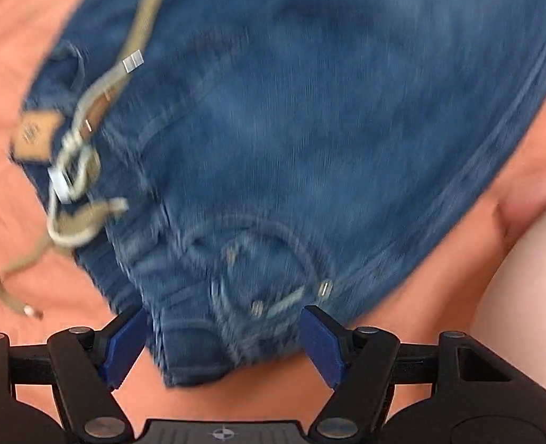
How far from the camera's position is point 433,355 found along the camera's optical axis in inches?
3.57

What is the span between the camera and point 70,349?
8.1 centimetres

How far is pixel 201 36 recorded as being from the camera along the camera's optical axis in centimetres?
22.9

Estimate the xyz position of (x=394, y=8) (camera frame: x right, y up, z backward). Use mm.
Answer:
(76, 123, -196)

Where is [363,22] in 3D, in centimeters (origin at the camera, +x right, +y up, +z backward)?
(5.6, 11.4, -20.0)

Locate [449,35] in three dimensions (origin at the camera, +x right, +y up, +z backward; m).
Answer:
(0.104, 0.104, -0.187)

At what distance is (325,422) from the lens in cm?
6.4

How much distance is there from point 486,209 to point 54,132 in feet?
0.997

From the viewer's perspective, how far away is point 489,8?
0.183 metres

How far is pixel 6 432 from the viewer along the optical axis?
0.047 metres

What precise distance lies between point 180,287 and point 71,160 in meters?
0.117

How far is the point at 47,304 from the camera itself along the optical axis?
304 millimetres

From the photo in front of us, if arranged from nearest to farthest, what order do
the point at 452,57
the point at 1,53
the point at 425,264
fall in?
the point at 452,57 < the point at 425,264 < the point at 1,53

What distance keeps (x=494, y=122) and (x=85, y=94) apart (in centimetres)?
27.5

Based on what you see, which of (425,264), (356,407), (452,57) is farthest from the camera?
(425,264)

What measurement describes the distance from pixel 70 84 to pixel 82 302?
0.181m

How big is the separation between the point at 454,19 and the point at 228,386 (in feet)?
0.923

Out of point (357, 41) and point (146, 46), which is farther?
point (146, 46)

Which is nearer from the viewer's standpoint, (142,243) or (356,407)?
(356,407)

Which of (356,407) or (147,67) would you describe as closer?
(356,407)

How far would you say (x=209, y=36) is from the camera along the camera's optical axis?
228mm

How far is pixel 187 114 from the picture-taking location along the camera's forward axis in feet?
0.756

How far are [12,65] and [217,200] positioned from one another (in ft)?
1.149
